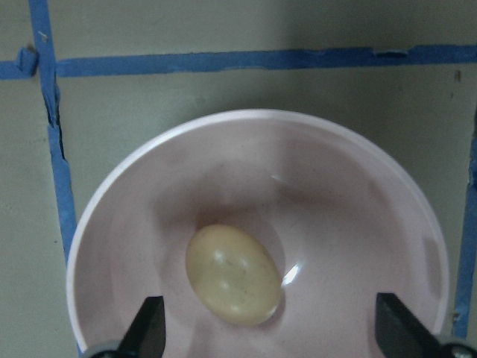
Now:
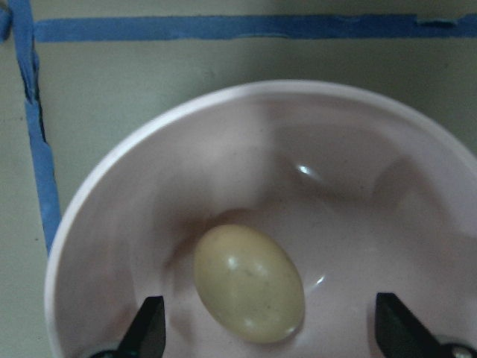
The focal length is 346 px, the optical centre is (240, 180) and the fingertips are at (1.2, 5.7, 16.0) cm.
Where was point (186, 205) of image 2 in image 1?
[181, 209]
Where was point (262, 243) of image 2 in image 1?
[244, 240]
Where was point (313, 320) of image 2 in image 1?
[291, 306]
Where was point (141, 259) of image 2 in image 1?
[144, 256]
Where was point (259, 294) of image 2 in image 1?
[243, 283]
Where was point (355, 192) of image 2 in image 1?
[324, 197]
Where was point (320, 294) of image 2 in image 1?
[296, 284]
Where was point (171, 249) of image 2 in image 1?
[168, 247]
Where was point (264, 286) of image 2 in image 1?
[247, 276]
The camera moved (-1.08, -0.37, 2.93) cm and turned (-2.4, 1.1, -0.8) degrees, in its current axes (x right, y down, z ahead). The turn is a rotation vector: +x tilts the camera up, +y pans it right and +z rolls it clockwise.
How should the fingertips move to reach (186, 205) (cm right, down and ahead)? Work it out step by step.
In image 1: (181, 209)
Lens distortion: small
Corrected for the turn = (181, 209) rotated by (2.4, -1.1, 0.8) degrees = (174, 194)
Disparity in x = 174 - 186 = -12 px
Pixels from centre = 174 - 240 = -66 px
Depth = (focal length * move right - pixels from centre * move ahead) / disparity = (346 * (-1.08) - (-66) * 2.93) / (-12) = (-373.68 - (-193.38)) / (-12) = -180.3 / (-12) = 15.0 cm
Right of the camera = (x - centre x) * depth / focal length = (186 - 240) * 15.0 / 346 = -2.3 cm
Down from the camera = (y - centre y) * depth / focal length = (205 - 180) * 15.0 / 346 = 1.1 cm
From the fingertips = (right, down, depth) - fingertips = (-2.3, 1.1, 15.0) - (1.2, 5.7, 16.0) = (-3.5, -4.6, -1.0) cm
If I closed now, would that point be between the fingertips? no
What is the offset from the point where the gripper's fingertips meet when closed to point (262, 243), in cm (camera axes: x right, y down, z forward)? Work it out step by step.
In image 1: (244, 240)
Lens distortion: small
Corrected for the turn = (244, 240) rotated by (2.4, -1.1, 0.8) degrees = (237, 225)
Disparity in x = 237 - 262 = -25 px
Pixels from centre = 237 - 240 = -3 px
Depth = (focal length * move right - pixels from centre * move ahead) / disparity = (346 * (-1.08) - (-3) * 2.93) / (-25) = (-373.68 - (-8.79)) / (-25) = -364.89 / (-25) = 14.6 cm
Right of the camera = (x - centre x) * depth / focal length = (262 - 240) * 14.6 / 346 = 0.9 cm
Down from the camera = (y - centre y) * depth / focal length = (243 - 180) * 14.6 / 346 = 2.7 cm
From the fingertips = (right, down, depth) - fingertips = (0.9, 2.7, 14.6) - (1.2, 5.7, 16.0) = (-0.3, -3.0, -1.4) cm
If I closed now, would that point be between the fingertips? no
